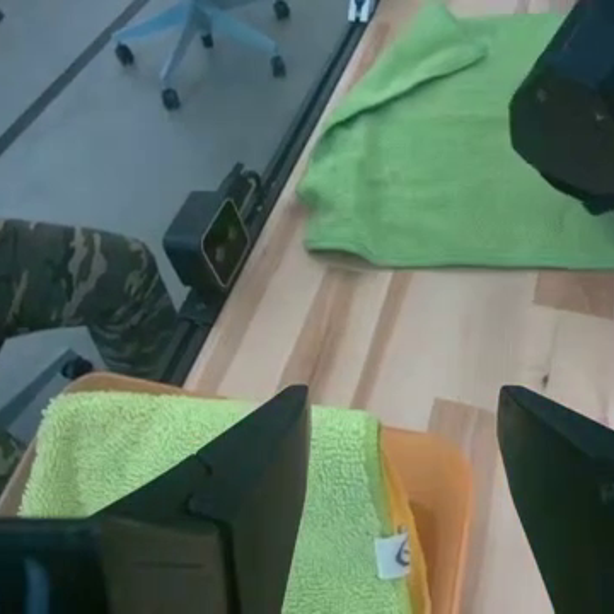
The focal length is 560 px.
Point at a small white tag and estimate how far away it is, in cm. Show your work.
Position in the image: (393, 546)
Edges: (393, 536), (393, 579)
Apparent span = 579 - 536 = 43 px
True span ≈ 1.6 cm
Distance from the camera = focal length · true span / apparent span = 560 · 1.6 / 43 = 20.8 cm
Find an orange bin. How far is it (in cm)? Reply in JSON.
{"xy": [427, 461], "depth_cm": 23.1}
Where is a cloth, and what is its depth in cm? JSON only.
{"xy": [423, 193], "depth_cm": 39.2}
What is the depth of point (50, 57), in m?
2.109
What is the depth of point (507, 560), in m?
0.255
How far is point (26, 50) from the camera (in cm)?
215.1
